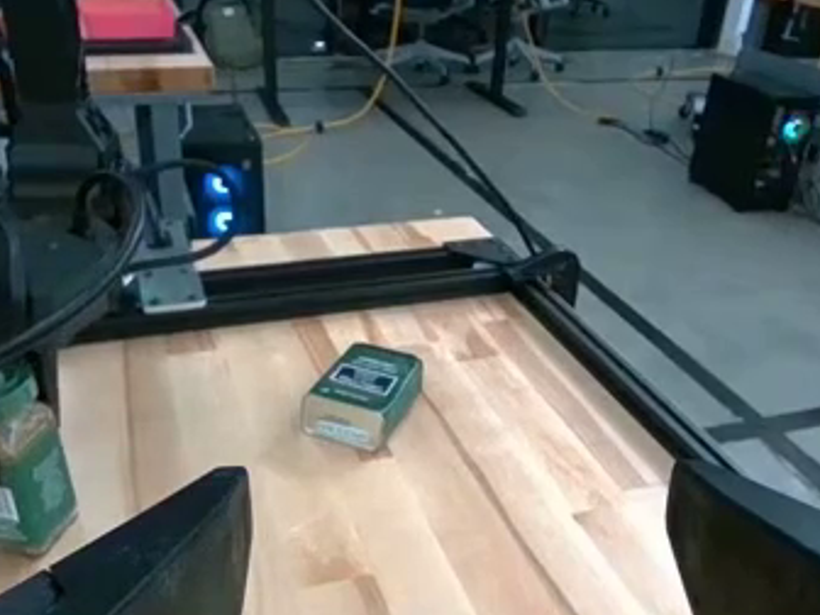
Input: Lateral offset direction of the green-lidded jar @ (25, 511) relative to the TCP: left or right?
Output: Left.
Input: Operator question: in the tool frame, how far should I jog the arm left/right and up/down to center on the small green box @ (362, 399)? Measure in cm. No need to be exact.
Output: 4 centimetres left and 15 centimetres down.
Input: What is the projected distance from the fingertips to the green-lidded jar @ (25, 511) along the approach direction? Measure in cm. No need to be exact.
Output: 27 centimetres.
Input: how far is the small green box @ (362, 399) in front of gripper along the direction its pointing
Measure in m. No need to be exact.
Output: 0.40 metres.
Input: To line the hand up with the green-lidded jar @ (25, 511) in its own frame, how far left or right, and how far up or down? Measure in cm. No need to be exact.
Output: 21 centimetres left and 16 centimetres down.
